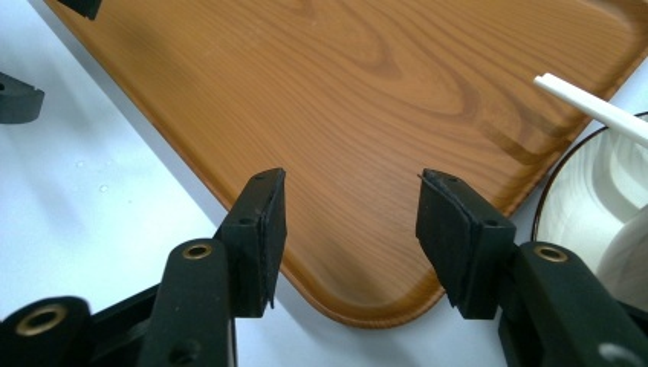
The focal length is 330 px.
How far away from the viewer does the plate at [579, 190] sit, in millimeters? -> 134 mm.
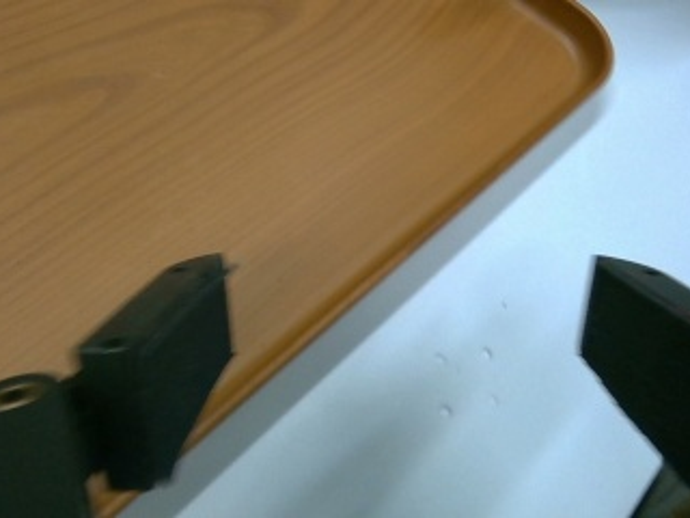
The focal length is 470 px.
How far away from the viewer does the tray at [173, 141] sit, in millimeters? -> 167 mm.
